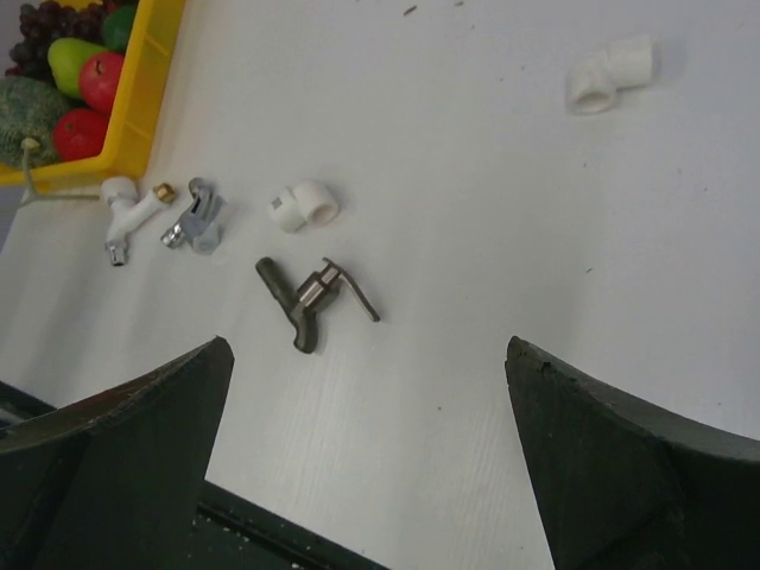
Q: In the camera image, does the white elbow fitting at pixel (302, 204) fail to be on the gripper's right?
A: yes
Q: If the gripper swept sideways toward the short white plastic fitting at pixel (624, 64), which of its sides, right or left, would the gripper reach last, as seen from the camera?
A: right
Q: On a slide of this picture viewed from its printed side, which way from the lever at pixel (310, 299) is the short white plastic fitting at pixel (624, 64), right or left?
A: right
